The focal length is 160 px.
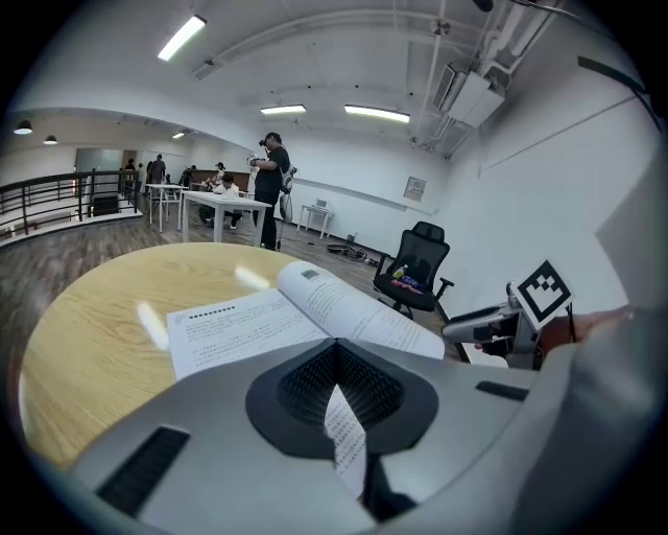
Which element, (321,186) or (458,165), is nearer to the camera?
(458,165)

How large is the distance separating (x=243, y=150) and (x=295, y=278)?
6.296m

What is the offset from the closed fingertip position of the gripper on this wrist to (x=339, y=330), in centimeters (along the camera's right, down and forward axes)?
(-0.1, 3.6, 9.0)

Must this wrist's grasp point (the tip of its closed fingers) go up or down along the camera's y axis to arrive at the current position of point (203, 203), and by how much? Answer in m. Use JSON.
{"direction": "up", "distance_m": 0.596}

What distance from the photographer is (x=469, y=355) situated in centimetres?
113.1

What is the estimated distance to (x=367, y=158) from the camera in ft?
11.975

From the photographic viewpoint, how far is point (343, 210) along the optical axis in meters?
4.241

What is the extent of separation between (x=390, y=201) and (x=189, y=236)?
4.375 metres

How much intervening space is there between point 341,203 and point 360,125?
6.950 ft

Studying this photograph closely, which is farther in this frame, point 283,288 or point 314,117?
point 314,117

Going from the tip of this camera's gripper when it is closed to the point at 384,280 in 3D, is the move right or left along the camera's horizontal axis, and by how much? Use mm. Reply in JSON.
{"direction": "right", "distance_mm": 401}

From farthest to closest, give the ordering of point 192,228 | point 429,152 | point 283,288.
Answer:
point 429,152
point 192,228
point 283,288

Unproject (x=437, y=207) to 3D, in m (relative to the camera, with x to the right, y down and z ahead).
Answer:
(2.643, -1.430, 3.476)

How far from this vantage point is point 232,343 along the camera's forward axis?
143 mm

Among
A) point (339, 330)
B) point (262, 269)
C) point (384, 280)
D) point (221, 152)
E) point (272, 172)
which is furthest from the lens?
point (221, 152)

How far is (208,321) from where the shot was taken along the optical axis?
154 mm

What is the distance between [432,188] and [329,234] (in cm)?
305.0

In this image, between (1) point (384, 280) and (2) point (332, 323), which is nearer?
(2) point (332, 323)

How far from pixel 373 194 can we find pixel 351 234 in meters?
1.226

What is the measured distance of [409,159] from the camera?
3.371m

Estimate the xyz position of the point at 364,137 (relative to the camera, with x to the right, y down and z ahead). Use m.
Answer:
(0.814, -3.352, 3.496)

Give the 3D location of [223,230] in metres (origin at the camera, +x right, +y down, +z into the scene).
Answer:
(-2.181, -0.655, 2.719)

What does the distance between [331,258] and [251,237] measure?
5.114ft

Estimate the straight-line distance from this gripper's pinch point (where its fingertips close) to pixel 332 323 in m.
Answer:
0.102

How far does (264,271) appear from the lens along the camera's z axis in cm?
34.9

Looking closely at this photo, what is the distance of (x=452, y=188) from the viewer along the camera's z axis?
9.041 feet

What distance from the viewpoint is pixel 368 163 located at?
3.682m
